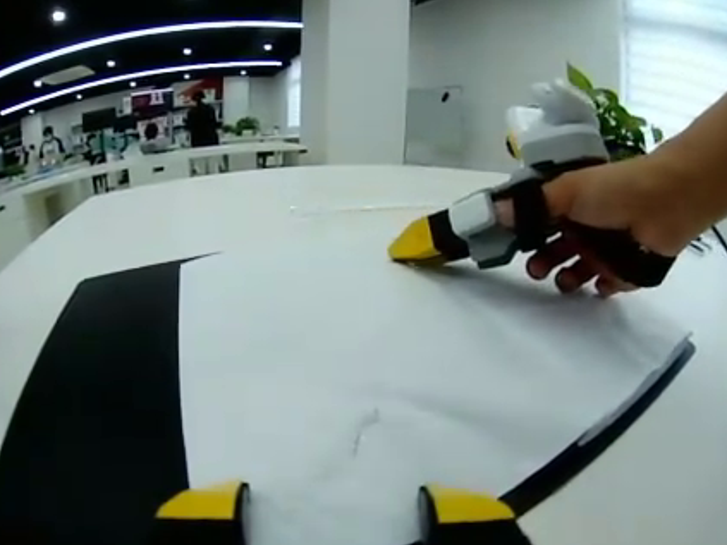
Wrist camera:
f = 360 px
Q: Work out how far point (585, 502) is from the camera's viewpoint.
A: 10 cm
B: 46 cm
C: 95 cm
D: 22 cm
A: A
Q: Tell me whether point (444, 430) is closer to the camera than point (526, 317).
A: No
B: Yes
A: B
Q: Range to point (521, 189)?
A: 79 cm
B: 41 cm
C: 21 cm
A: C
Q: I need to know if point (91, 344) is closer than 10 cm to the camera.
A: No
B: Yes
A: A
